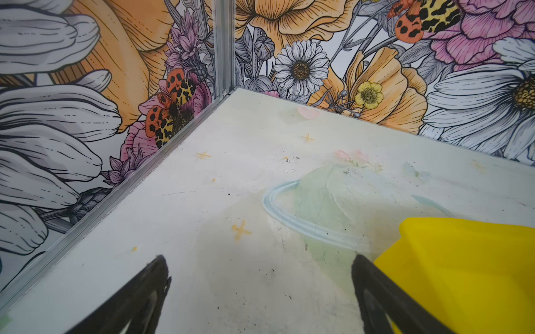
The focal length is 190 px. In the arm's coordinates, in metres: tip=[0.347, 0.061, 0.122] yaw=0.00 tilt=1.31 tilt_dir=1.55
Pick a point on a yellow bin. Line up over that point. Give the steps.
Yellow bin: at (461, 265)
Going straight down, the gripper lands at: (248, 321)
Error right in the image ≈ 0.227 m
Error up in the image ≈ 0.044 m
Image right, in the arm's axes = (cos(yaw), sin(yaw)) = (cos(0.00), sin(0.00)) = (1.000, 0.000)
Image up, in the arm's axes = (-sin(yaw), cos(yaw)) = (0.000, 1.000)
Move = error right × image right + error up × image up = 0.227 × (1.000, 0.000) + 0.044 × (0.000, 1.000) = (0.227, 0.044) m
Goal = tip + move = (0.347, 0.061) + (0.227, 0.044) = (0.574, 0.105) m
Distance to move = √(0.227² + 0.044²) = 0.231 m
Lined up before the move (within 0.02 m)? 0.231 ≥ 0.02, so no
